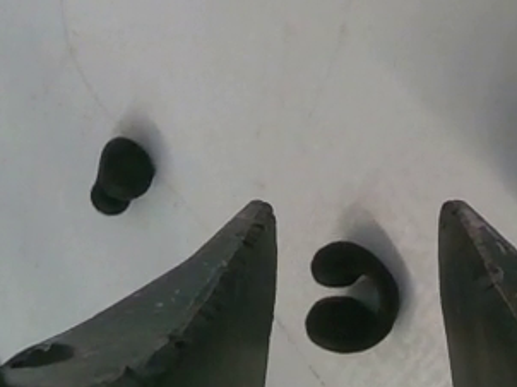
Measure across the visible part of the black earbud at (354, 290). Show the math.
True size: about 2.6 cm
Edge pixels: (348, 351), (360, 246)
Apparent size = sqrt((360 - 348)^2 + (351 - 246)^2) = 106 px
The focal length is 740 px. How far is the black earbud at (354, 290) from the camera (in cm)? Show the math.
Depth = focal length * true size / apparent size = 740 * 2.6 / 106 = 18.2 cm
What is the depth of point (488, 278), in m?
0.10
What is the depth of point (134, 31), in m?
0.23
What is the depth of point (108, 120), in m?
0.24
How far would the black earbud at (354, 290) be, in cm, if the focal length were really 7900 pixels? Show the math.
Depth = focal length * true size / apparent size = 7900 * 2.6 / 106 = 193.8 cm
